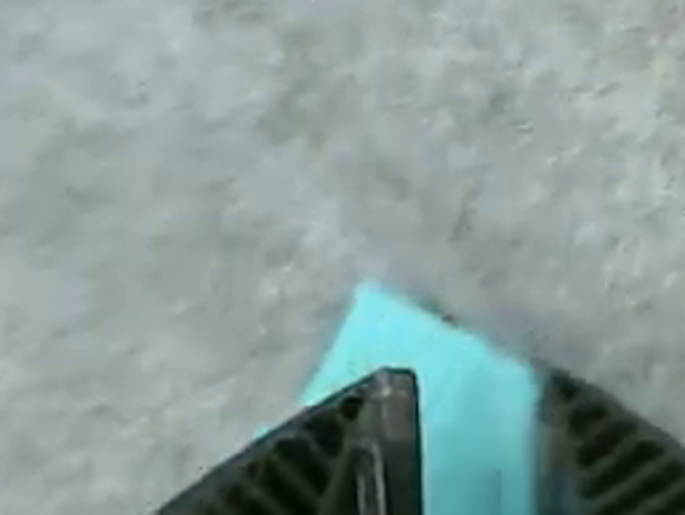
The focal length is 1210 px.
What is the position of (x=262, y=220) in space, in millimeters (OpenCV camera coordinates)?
(-10, -5, 148)

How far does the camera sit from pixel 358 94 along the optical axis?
5.79 inches

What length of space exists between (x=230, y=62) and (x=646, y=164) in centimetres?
5.3

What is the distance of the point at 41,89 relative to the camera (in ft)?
0.48

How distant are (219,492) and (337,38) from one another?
6.1cm

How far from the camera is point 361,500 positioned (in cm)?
11.6

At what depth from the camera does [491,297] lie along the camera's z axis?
0.496 feet

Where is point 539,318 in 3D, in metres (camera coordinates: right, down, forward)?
(0.025, 0.008, 0.152)

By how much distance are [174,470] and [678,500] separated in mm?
68

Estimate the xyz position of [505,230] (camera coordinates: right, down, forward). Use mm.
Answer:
(20, -3, 150)

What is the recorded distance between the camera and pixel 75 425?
5.95 inches

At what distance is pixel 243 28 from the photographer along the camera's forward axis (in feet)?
0.48

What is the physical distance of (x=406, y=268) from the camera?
5.92 inches

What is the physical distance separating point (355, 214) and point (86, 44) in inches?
1.46

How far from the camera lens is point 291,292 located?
150 millimetres

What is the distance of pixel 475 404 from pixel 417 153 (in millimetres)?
32

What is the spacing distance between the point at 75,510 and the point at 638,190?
0.08 metres

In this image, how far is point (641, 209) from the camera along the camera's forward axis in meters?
0.15
